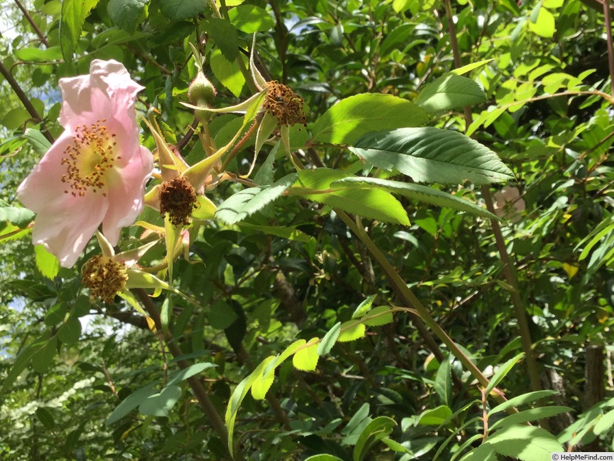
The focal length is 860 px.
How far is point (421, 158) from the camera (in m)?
0.256
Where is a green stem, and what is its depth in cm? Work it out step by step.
Pixel: (414, 300)
Endpoints: (338, 210), (513, 410)
Span in pixels = √((513 - 338)² + (410 - 210)²) = 266 px
Physical span ≈ 9.5 cm
Distance = focal length · physical span / span in pixels = 860 · 9.5 / 266 = 30.7 cm
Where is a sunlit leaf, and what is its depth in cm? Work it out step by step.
Pixel: (432, 156)
Endpoints: (355, 143), (510, 171)
Span in pixels = √((510 - 355)² + (171 - 143)²) = 158 px
Physical span ≈ 4.7 cm
Distance = focal length · physical span / span in pixels = 860 · 4.7 / 158 = 25.6 cm
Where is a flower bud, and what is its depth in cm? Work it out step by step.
Pixel: (201, 95)
Endpoints: (199, 71), (204, 122)
Span in pixels = √((204 - 199)² + (122 - 71)²) = 51 px
Physical span ≈ 1.7 cm
Distance = focal length · physical span / span in pixels = 860 · 1.7 / 51 = 28.7 cm
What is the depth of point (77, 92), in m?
0.281
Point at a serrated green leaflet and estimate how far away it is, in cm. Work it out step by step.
Pixel: (418, 193)
Endpoints: (333, 182), (499, 218)
Span in pixels = √((499 - 333)² + (218 - 182)²) = 170 px
Physical span ≈ 4.7 cm
Distance = focal length · physical span / span in pixels = 860 · 4.7 / 170 = 23.8 cm
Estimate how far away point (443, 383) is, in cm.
37.6
